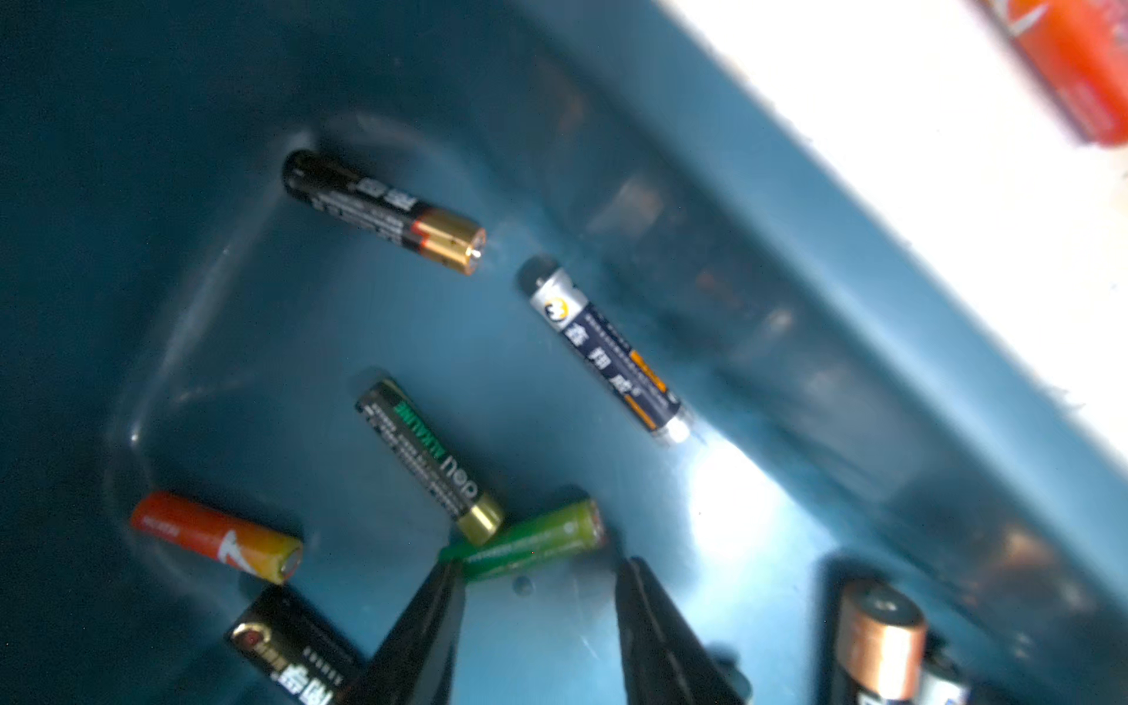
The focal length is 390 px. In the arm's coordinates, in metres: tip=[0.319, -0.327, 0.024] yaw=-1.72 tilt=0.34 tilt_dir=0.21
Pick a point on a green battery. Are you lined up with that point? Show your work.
Green battery: at (566, 532)
Going straight down, the gripper lands at: (552, 563)
Gap right in the picture ≈ 0.003 m
Gap up in the picture ≈ 0.013 m
Picture right, in the arm's axes = (cos(yaw), sin(yaw)) = (cos(-1.72), sin(-1.72)) = (-0.149, -0.989)
Picture up, in the arm's axes = (-sin(yaw), cos(yaw)) = (0.989, -0.149)
Move = gap right × picture right + gap up × picture up = 0.003 × (-0.149, -0.989) + 0.013 × (0.989, -0.149) = (0.012, -0.005) m
New position = tip + move = (0.319, -0.327) + (0.012, -0.005) = (0.331, -0.332) m
Length of the move = √(0.012² + (-0.005)²) = 0.013 m
Lined up (within 0.02 m)? 0.013 < 0.02, so yes
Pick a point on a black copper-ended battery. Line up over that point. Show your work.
Black copper-ended battery: at (362, 201)
Going straight down, the gripper lands at: (552, 563)
Gap right in the picture ≈ -0.042 m
Gap up in the picture ≈ 0.083 m
Picture right, in the arm's axes = (cos(yaw), sin(yaw)) = (cos(-1.72), sin(-1.72)) = (-0.149, -0.989)
Picture up, in the arm's axes = (-sin(yaw), cos(yaw)) = (0.989, -0.149)
Move = gap right × picture right + gap up × picture up = -0.042 × (-0.149, -0.989) + 0.083 × (0.989, -0.149) = (0.088, 0.029) m
New position = tip + move = (0.319, -0.327) + (0.088, 0.029) = (0.407, -0.298) m
Length of the move = √(0.088² + 0.029²) = 0.093 m
Lined up already (within 0.02 m)? 0.093 ≥ 0.02, so no
